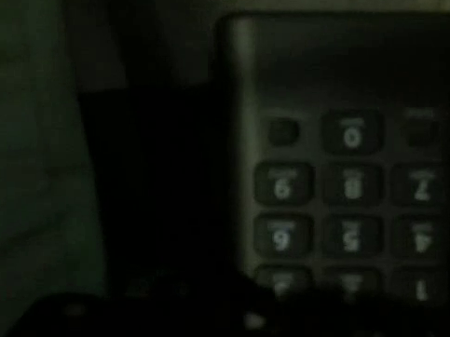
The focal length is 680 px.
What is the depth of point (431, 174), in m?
0.14
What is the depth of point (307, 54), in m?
0.13
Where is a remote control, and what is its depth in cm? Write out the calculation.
Pixel: (355, 86)
Edge pixels: (354, 13), (354, 297)
Size in the image = 297 - 13 = 284 px
Actual size ≈ 5.6 cm
Depth = focal length · actual size / size in the image = 680 · 5.6 / 284 = 13.4 cm
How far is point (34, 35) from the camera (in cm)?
13.7
